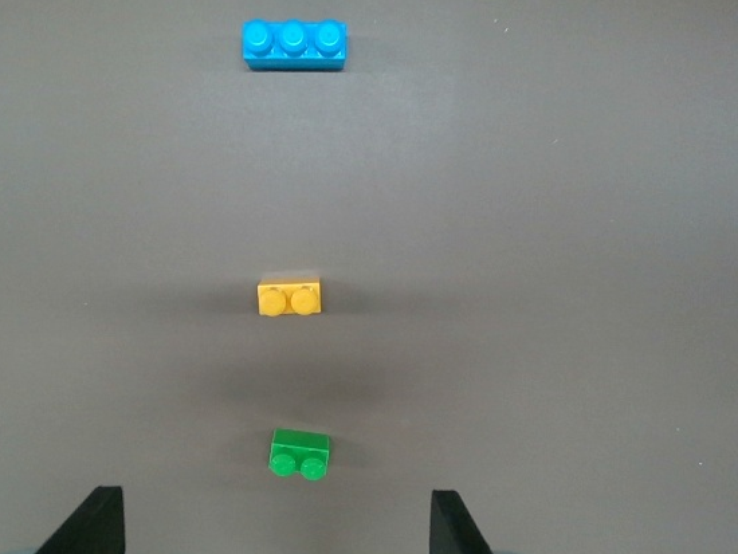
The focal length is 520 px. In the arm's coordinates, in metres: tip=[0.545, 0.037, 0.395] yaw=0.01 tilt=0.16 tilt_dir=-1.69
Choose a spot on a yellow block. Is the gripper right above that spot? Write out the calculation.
Yellow block: at (291, 294)
Where the gripper would land: (310, 270)
Offset right in the image: about -0.018 m
Offset up in the image: about -0.017 m
Image right, in the arm's axes = (cos(yaw), sin(yaw)) = (cos(0.01), sin(0.01)) = (1.000, 0.010)
Image up, in the arm's axes = (-sin(yaw), cos(yaw)) = (-0.010, 1.000)
Move = offset right * image right + offset up * image up = -0.018 * (1.000, 0.010) + (-0.017) * (-0.010, 1.000) = (-0.018, -0.017) m
Goal = tip + move = (0.545, 0.037) + (-0.018, -0.017) = (0.527, 0.020) m
Length of the move = sqrt((-0.018)^2 + (-0.017)^2) = 0.025 m
Lined up (within 0.02 m)? 0.025 >= 0.02, so no
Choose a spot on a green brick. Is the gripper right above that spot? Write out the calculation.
Green brick: at (298, 451)
Where the gripper would land: (310, 270)
Offset right in the image: about -0.016 m
Offset up in the image: about -0.187 m
Image right, in the arm's axes = (cos(yaw), sin(yaw)) = (cos(0.01), sin(0.01)) = (1.000, 0.010)
Image up, in the arm's axes = (-sin(yaw), cos(yaw)) = (-0.010, 1.000)
Move = offset right * image right + offset up * image up = -0.016 * (1.000, 0.010) + (-0.187) * (-0.010, 1.000) = (-0.014, -0.187) m
Goal = tip + move = (0.545, 0.037) + (-0.014, -0.187) = (0.531, -0.150) m
Length of the move = sqrt((-0.014)^2 + (-0.187)^2) = 0.188 m
Lined up (within 0.02 m)? 0.188 >= 0.02, so no
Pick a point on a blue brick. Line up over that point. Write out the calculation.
Blue brick: at (289, 43)
Where the gripper would land: (310, 270)
Offset right in the image: about -0.013 m
Offset up in the image: about 0.212 m
Image right, in the arm's axes = (cos(yaw), sin(yaw)) = (cos(0.01), sin(0.01)) = (1.000, 0.010)
Image up, in the arm's axes = (-sin(yaw), cos(yaw)) = (-0.010, 1.000)
Move = offset right * image right + offset up * image up = -0.013 * (1.000, 0.010) + 0.212 * (-0.010, 1.000) = (-0.015, 0.212) m
Goal = tip + move = (0.545, 0.037) + (-0.015, 0.212) = (0.530, 0.249) m
Length of the move = sqrt((-0.015)^2 + 0.212^2) = 0.213 m
Lined up before moving (within 0.02 m)? 0.213 >= 0.02, so no
